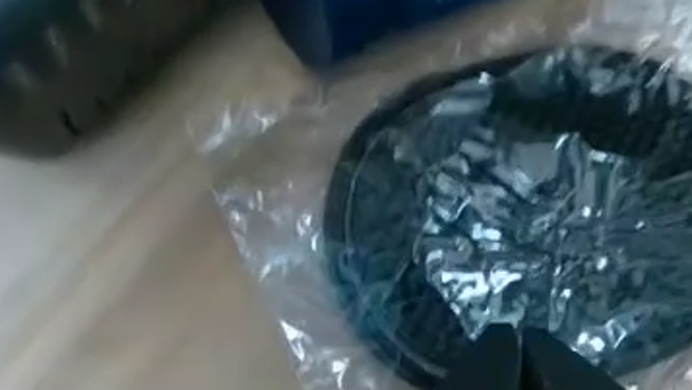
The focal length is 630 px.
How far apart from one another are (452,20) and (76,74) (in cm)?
7.6

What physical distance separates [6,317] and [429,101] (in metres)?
0.091

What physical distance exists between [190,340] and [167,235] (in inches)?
0.83

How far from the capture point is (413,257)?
124 millimetres

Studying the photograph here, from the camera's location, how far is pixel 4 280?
12.9 centimetres

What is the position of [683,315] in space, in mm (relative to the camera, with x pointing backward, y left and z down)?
(-119, -70, 25)

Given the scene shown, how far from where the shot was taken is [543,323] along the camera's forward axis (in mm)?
119

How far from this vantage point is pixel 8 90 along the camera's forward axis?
0.097 m

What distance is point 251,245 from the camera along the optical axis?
0.421 feet

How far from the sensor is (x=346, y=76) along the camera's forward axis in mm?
139

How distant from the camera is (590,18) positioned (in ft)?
0.473

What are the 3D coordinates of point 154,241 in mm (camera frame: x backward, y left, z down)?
(-130, 36, 9)

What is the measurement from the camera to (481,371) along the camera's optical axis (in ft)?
0.265

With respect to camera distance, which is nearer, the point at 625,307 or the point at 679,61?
the point at 625,307

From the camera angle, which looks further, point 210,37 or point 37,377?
point 210,37

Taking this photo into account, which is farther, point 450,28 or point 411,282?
point 450,28

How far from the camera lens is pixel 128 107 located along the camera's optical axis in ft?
0.455

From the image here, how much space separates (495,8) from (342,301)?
76 millimetres

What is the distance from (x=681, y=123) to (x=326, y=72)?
0.258ft

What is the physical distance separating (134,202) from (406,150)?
0.054m

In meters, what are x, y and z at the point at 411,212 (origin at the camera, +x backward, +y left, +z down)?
(-0.127, -0.014, 0.004)
